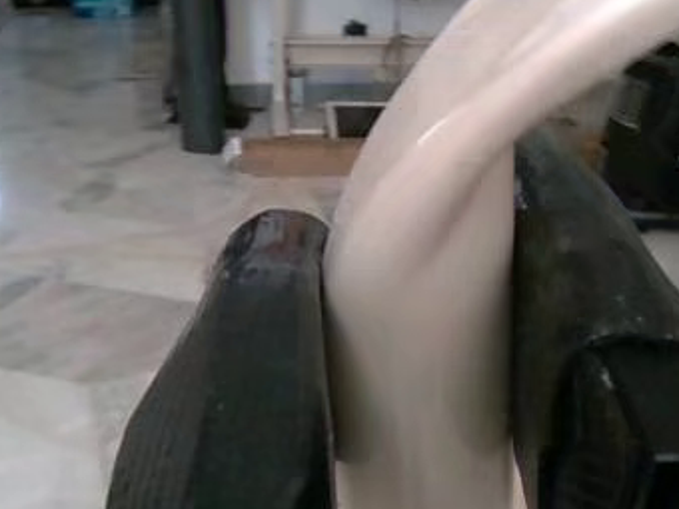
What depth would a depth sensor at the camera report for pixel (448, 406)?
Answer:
0.078m
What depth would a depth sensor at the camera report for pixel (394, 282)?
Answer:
0.072m
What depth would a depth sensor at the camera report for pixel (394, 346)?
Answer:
0.075m
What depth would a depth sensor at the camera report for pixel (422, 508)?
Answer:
0.086m
